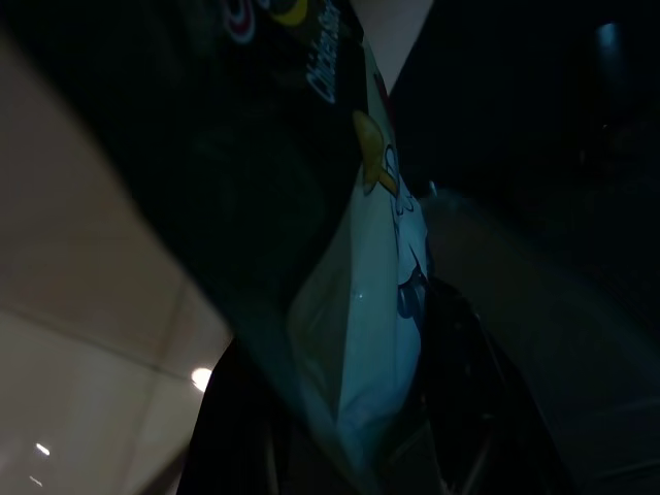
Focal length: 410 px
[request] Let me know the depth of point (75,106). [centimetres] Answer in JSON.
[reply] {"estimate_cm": 6.2}
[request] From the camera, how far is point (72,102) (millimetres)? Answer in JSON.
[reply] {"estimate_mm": 63}
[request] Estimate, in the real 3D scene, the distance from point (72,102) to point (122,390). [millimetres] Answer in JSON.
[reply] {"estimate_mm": 962}
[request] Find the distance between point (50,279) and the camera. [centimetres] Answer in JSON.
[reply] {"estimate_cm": 83.6}
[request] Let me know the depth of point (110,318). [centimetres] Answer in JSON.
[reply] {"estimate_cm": 85.0}
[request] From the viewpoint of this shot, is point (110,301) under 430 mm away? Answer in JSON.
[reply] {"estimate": false}
